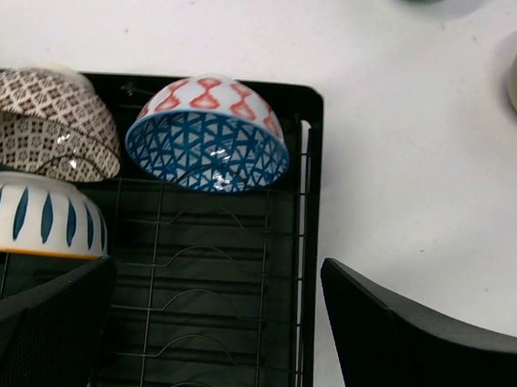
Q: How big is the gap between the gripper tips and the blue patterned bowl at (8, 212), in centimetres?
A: 14.3 centimetres
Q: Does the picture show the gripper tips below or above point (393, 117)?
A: below
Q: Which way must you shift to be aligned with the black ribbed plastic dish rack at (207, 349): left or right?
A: left
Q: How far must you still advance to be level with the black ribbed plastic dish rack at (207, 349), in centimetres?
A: 3.0 centimetres
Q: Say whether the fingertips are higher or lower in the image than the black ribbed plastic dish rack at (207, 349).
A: higher
